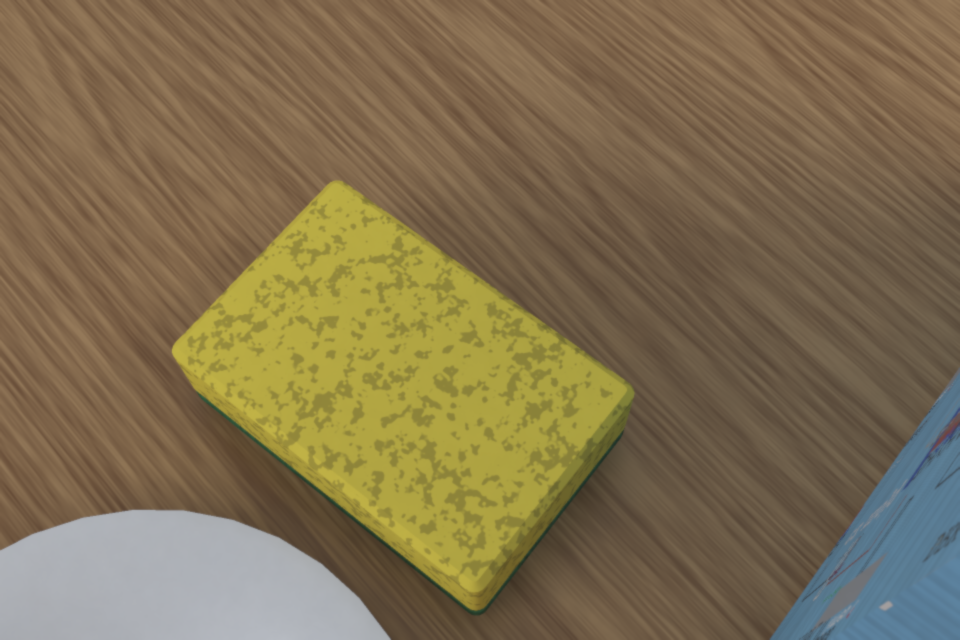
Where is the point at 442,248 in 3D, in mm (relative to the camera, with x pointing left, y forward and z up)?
(11, 345, 20)

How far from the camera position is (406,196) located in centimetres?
35.2

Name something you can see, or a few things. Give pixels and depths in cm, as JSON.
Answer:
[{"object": "sponge", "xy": [407, 392], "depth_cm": 29.3}]

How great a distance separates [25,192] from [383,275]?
12.2cm

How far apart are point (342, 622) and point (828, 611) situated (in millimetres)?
118

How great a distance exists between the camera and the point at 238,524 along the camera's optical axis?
11.64 inches

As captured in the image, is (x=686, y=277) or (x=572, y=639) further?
(x=686, y=277)

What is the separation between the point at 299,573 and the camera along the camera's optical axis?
29.1cm

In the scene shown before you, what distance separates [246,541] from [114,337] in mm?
77

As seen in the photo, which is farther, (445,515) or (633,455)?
(633,455)

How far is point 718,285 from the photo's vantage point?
0.339 meters

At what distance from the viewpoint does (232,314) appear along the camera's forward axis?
0.302 metres

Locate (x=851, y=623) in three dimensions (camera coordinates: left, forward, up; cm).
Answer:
(-5.6, 18.3, -4.6)

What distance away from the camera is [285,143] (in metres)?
0.360

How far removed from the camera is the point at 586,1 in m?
0.379

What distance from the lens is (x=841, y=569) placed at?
0.826ft

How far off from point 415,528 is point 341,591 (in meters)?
0.027

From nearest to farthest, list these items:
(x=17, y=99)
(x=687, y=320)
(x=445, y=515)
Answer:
1. (x=445, y=515)
2. (x=687, y=320)
3. (x=17, y=99)
